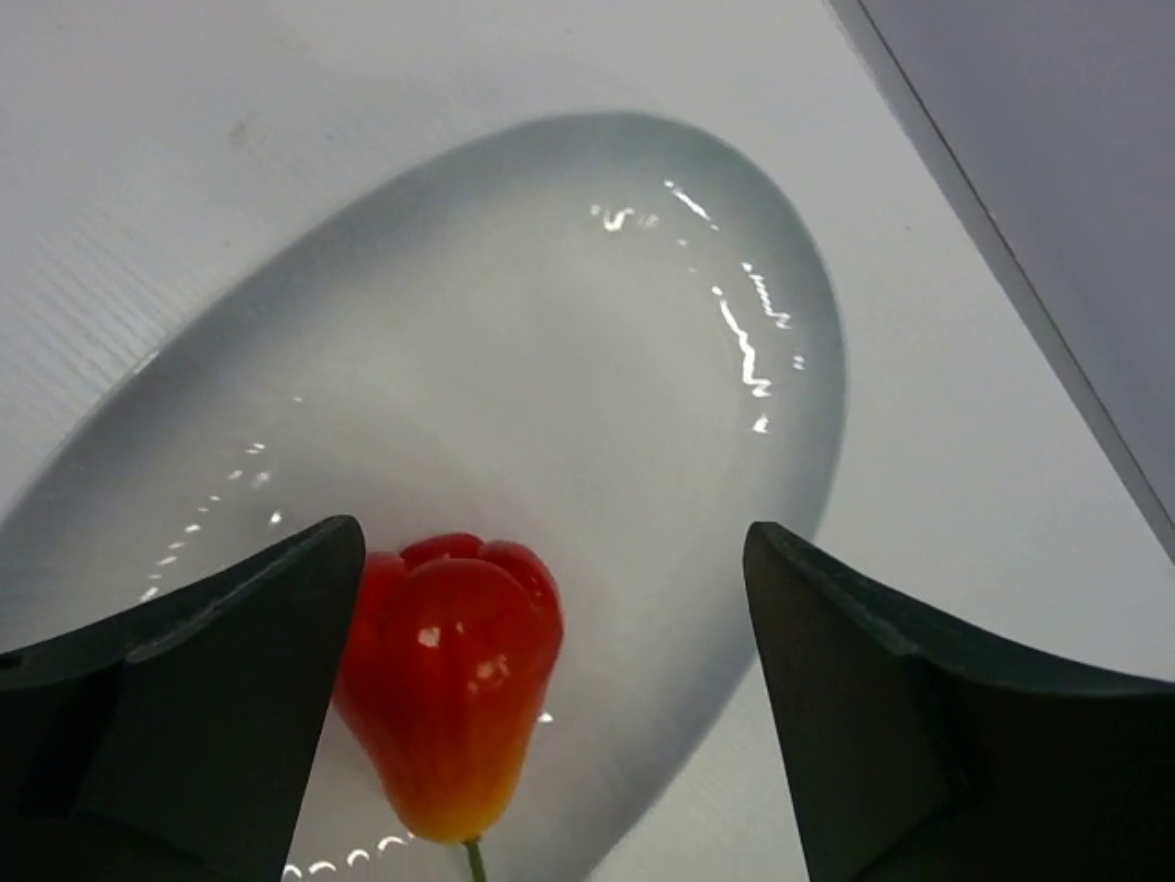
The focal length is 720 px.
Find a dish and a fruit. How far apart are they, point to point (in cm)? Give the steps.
Dish: at (553, 331), depth ≈ 24.0 cm
Fruit: at (445, 682), depth ≈ 16.3 cm
Offset in the image plane ≈ 9.5 cm
Depth offset = 24.0 - 16.3 = 7.7 cm
Distance = √(offset in the image plane² + depth offset²) = √(9.5² + 7.7²) = 12.2 cm
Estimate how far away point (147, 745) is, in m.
0.08
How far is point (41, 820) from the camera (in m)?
0.06
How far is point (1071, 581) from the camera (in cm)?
40.1
